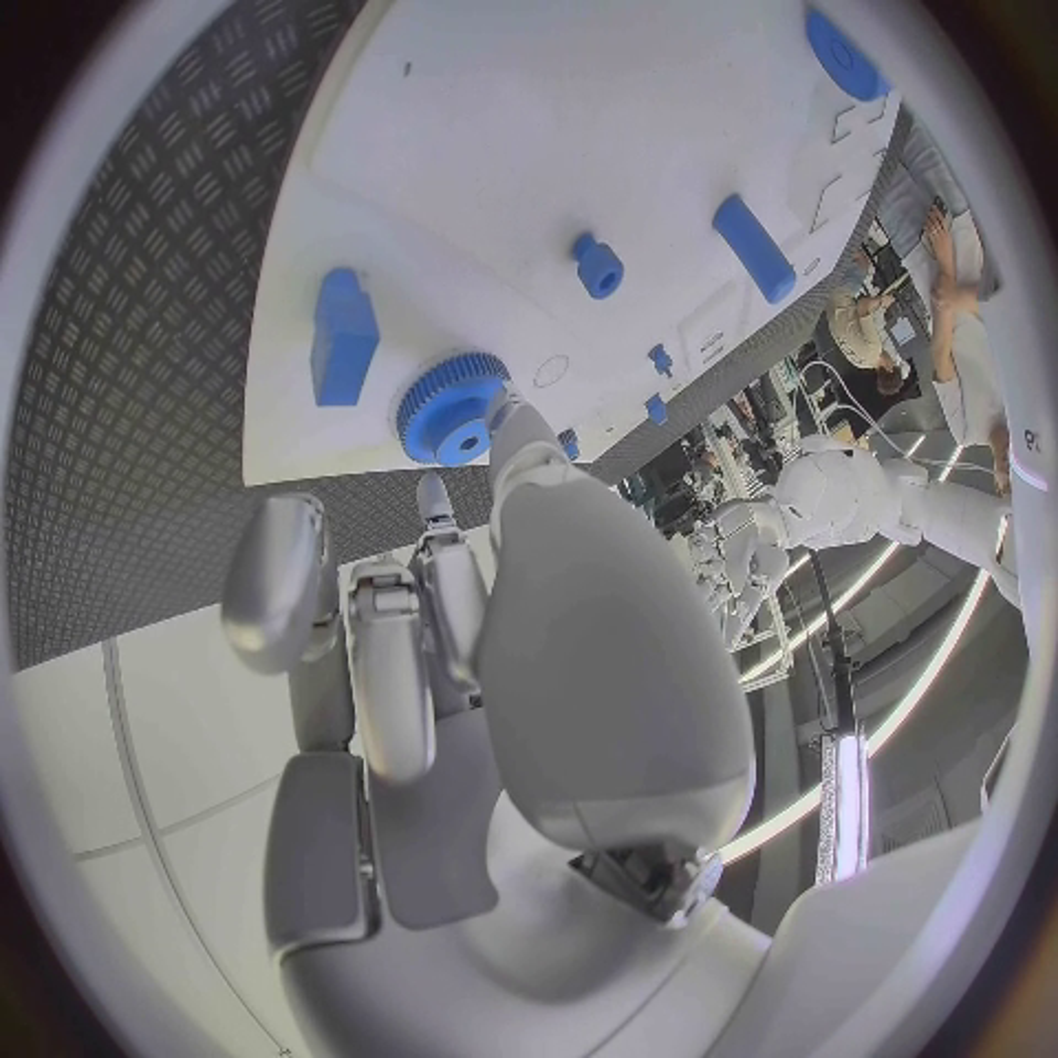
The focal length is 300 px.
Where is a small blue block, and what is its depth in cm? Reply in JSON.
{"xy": [347, 331], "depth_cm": 5.6}
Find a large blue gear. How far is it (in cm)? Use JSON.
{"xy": [441, 417], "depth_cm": 12.7}
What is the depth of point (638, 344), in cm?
18.5
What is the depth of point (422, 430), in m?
0.126
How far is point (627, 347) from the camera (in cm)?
18.1
